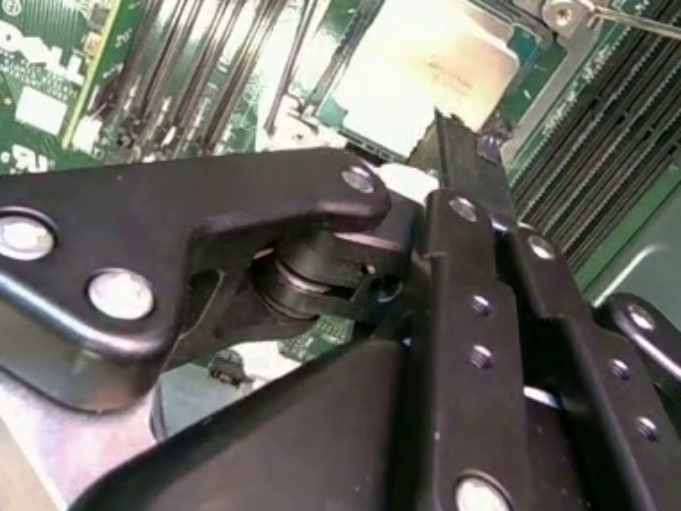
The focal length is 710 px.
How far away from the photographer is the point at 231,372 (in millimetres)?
275

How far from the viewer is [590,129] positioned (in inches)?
8.23

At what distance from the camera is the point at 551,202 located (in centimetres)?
22.2

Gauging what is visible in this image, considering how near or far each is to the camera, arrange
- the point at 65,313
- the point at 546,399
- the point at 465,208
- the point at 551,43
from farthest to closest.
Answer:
the point at 551,43
the point at 465,208
the point at 546,399
the point at 65,313

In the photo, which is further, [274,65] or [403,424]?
[274,65]

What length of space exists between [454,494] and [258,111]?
16.6 centimetres

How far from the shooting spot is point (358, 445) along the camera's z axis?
2.84 inches

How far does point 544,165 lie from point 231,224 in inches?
5.90

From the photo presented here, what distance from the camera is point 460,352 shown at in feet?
0.267

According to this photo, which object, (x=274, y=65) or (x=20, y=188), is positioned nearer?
(x=20, y=188)

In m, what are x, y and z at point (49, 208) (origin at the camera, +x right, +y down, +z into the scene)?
(-0.030, -0.005, 0.077)

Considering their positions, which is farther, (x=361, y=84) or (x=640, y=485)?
(x=361, y=84)

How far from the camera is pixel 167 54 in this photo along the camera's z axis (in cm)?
20.1

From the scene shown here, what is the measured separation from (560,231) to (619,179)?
1.00 inches

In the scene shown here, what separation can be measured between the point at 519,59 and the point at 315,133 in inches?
2.48

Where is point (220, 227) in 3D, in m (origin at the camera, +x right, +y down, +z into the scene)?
(-0.015, -0.004, 0.089)

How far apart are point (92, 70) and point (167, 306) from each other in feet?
0.400

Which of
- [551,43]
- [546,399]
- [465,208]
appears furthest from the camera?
[551,43]

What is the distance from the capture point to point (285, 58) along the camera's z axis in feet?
0.659

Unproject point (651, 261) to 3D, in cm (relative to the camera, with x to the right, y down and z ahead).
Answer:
(10.0, 0.2, 22.1)

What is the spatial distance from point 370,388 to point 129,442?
0.026 metres

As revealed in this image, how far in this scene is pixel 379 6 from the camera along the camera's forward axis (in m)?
0.187

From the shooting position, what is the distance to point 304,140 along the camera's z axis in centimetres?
21.2
